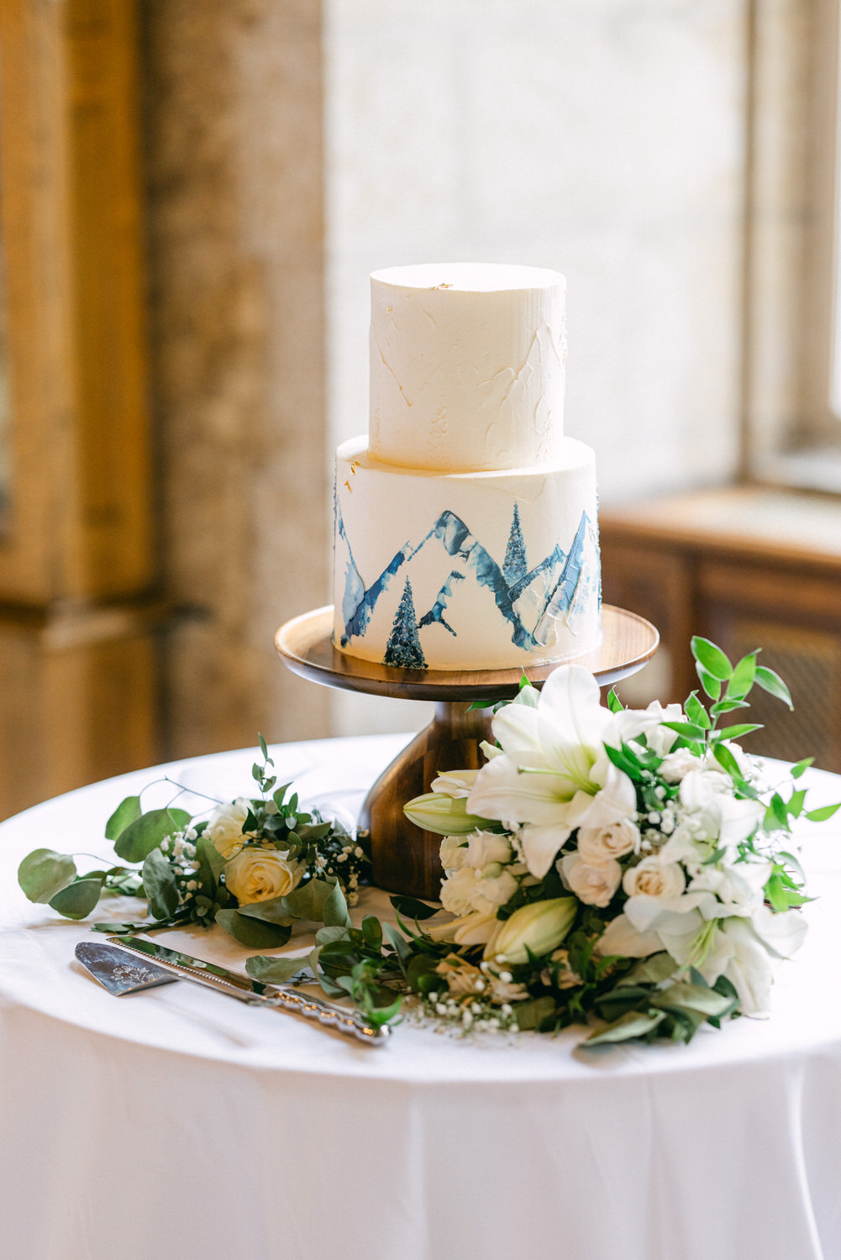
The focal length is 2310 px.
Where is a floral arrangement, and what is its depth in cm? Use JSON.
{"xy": [214, 867], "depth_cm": 179.5}
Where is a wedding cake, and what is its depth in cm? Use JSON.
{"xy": [465, 479], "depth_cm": 175.8}
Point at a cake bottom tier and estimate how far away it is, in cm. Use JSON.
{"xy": [467, 564], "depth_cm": 176.9}
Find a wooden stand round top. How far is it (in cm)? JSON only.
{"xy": [453, 683], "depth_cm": 173.9}
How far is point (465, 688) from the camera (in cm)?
173.4
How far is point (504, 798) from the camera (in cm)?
161.5
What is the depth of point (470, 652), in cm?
178.6
